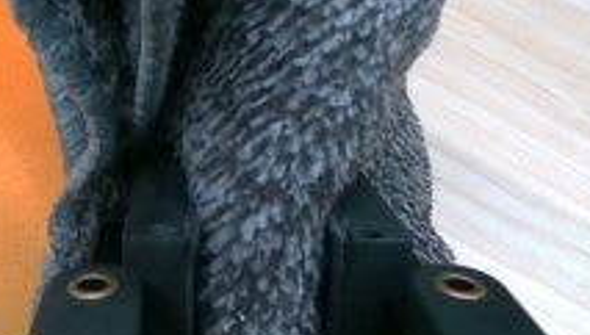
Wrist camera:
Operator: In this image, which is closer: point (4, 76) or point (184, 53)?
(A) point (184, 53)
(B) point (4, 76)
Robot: (A)
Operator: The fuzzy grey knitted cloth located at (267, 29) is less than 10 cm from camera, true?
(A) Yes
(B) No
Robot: (A)
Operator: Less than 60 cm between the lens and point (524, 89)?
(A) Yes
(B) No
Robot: (A)
